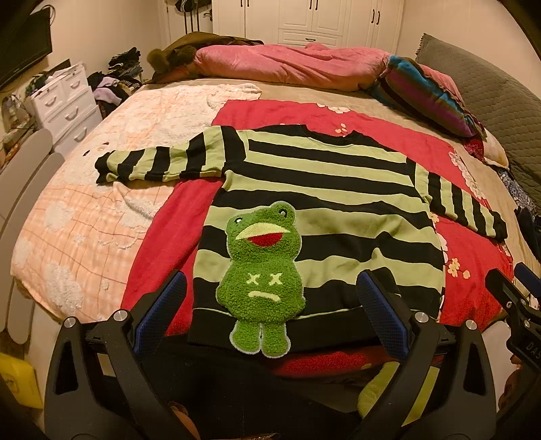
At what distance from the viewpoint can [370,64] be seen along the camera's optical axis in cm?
67.7

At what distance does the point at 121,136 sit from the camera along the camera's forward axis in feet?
1.65

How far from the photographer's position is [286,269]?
263 millimetres

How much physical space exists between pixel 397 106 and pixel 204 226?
3.071 ft

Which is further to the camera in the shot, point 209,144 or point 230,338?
point 209,144

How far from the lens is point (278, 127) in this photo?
48.5 centimetres

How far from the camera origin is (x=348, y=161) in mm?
425

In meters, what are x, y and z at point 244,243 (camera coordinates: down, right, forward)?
(0.037, -0.034, 0.274)

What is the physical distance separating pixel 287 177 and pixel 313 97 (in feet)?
1.70

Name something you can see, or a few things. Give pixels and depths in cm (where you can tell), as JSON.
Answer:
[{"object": "red floral blanket", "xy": [473, 264]}, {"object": "striped pillow", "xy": [429, 95], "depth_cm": 55.6}, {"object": "pink checked fleece blanket", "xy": [84, 210]}, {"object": "grey headboard", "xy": [490, 88]}, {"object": "pink duvet", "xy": [287, 64], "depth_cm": 72.9}, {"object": "small green-and-black striped sweater", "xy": [324, 190], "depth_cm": 36.9}]

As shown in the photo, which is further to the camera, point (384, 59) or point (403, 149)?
point (384, 59)

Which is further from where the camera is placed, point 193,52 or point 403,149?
point 193,52

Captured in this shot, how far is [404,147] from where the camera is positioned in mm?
498

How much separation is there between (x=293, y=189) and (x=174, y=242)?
215mm

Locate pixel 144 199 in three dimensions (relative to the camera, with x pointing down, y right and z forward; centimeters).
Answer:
(-3.1, -24.7, 35.3)

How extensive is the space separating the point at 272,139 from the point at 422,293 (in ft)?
1.41

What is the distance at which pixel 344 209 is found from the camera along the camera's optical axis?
0.32 meters

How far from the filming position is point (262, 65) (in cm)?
74.4
